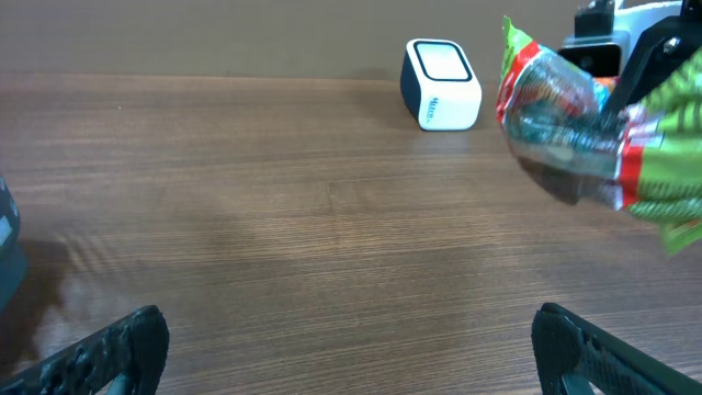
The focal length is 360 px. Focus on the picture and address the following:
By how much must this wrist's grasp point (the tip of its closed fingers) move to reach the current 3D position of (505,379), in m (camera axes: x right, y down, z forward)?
(0.104, 0.088, 0.143)

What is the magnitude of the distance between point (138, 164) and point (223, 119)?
0.124 metres

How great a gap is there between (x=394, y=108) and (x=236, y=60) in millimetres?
257

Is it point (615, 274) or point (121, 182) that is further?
point (121, 182)

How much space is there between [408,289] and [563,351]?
0.696 feet

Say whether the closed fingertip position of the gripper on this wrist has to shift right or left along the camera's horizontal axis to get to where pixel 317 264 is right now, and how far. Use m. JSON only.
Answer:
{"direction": "left", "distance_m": 0.028}

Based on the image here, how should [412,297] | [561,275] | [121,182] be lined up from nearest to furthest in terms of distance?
[412,297] < [561,275] < [121,182]

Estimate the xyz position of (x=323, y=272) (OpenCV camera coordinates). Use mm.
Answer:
(-24, 61, 292)

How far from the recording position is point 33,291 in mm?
254

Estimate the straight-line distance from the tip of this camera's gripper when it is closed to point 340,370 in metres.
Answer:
0.159

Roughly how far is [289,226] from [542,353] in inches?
10.34

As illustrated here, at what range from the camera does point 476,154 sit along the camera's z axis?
0.460 m

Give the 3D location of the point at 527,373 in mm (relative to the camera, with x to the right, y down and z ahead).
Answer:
(120, 121, 243)

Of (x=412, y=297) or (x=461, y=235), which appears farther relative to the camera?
(x=461, y=235)

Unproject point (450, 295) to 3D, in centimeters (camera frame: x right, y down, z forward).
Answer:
(7.9, 7.9, 28.7)

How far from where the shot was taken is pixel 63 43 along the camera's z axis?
0.497 m

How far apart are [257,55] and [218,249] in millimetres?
371

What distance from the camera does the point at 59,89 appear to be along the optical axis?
0.478m

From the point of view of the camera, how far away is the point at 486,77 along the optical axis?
2.131 ft

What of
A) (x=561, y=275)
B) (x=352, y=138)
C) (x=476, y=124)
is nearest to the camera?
(x=561, y=275)

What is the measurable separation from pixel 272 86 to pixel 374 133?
19.2 cm

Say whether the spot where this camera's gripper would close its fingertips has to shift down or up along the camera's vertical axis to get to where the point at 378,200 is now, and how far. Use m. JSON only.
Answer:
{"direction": "up", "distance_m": 0.032}

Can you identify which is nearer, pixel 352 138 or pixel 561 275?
pixel 561 275

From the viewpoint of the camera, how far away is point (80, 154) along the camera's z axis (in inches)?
14.93

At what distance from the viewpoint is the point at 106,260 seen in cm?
27.9

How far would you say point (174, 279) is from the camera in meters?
0.273

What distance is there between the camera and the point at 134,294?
25.9 cm
